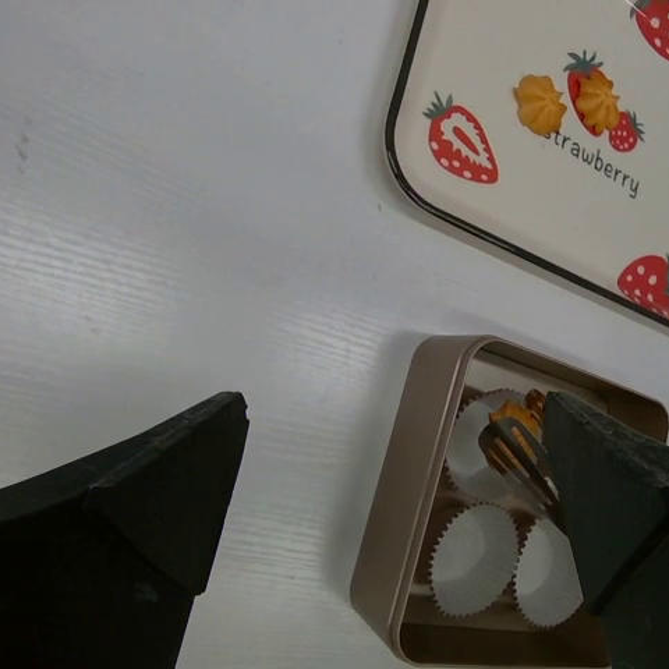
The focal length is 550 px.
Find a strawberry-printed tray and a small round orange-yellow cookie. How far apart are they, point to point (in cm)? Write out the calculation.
Strawberry-printed tray: at (576, 131), depth ~ 41.1 cm
Small round orange-yellow cookie: at (540, 108), depth ~ 39.1 cm
Difference across the image ~ 3.3 cm
Depth difference = 41.1 - 39.1 = 2.0 cm
Total distance = sqrt(difference across the image**2 + depth difference**2) = sqrt(3.3**2 + 2.0**2) = 3.9 cm
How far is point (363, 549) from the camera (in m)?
0.327
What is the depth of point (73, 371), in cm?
25.7
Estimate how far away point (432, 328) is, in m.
0.354
